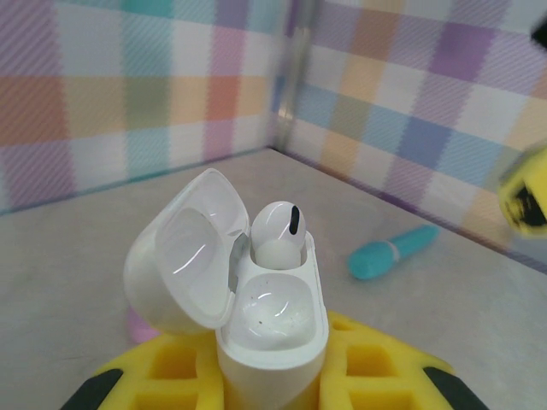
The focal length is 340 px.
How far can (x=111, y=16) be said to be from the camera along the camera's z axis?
18.30 inches

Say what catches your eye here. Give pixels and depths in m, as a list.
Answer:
- glossy white pebble-shaped charging case [273,325]: 0.064 m
- earbud [278,231]: 0.087 m

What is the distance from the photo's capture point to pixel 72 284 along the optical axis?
1.166 ft

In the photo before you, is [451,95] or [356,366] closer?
[356,366]

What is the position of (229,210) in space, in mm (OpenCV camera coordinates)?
(-11, 1, 95)

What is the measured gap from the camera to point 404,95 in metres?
0.689

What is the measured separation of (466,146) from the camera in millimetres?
644

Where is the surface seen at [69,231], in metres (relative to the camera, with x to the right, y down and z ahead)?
(-0.257, 0.033, 0.429)

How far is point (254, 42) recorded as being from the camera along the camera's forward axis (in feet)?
2.280

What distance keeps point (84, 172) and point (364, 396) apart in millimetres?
567

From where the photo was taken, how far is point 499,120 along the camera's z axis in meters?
0.599

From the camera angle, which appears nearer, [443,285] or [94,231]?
[94,231]

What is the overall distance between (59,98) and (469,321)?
61.6cm

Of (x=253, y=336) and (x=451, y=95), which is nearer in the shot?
(x=253, y=336)

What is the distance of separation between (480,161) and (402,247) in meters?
0.296

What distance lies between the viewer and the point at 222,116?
0.715m

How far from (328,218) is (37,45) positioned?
1.579ft

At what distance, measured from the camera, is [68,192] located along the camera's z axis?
52.0 centimetres
